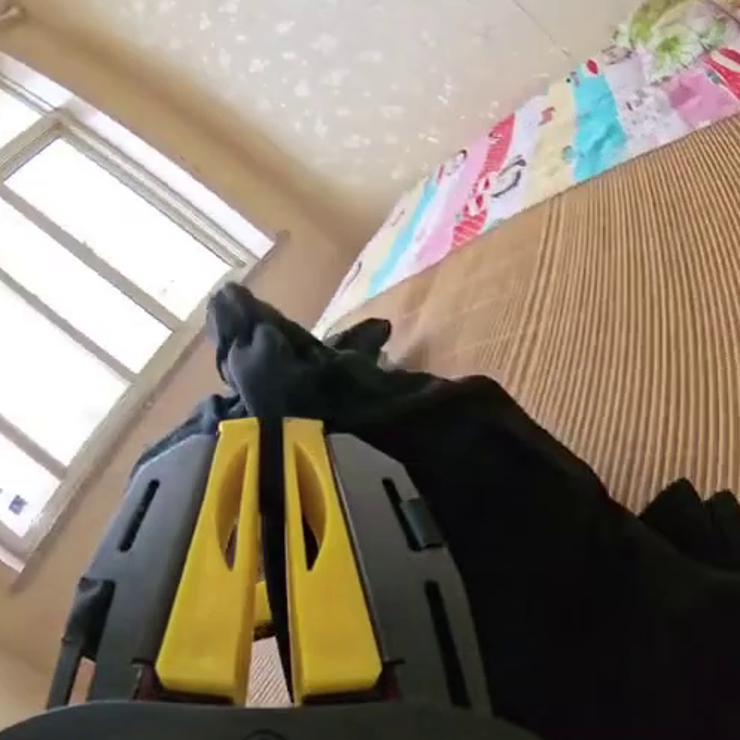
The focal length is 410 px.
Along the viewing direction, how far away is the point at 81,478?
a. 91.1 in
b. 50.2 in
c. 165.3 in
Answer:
b
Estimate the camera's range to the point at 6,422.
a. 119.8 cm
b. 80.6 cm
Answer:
a
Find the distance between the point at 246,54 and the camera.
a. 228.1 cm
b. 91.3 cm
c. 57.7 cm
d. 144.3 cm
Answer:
d
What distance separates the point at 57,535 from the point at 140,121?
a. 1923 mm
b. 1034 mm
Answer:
a
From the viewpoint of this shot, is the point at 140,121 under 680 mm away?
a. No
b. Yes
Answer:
a
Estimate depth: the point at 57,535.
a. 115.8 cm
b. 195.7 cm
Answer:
a
